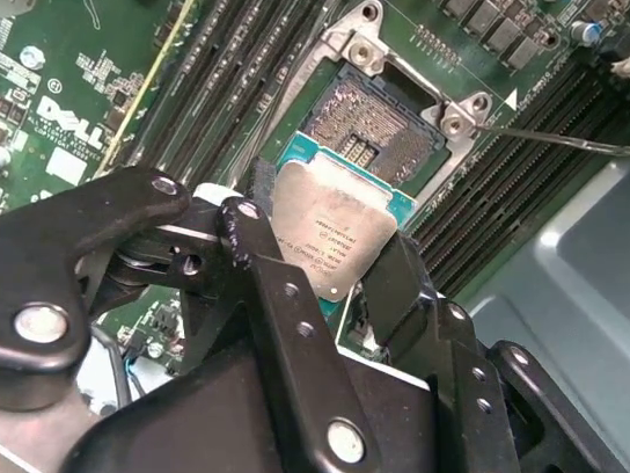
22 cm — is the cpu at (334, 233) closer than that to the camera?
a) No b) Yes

b

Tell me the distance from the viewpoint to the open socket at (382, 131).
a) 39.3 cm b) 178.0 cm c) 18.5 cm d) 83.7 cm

c

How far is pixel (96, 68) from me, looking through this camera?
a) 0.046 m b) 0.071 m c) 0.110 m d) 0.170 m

d

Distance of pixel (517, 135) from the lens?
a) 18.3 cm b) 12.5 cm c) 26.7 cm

a

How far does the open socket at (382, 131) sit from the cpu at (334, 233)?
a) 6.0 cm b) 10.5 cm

a

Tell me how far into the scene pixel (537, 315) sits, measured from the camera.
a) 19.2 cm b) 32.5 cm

a

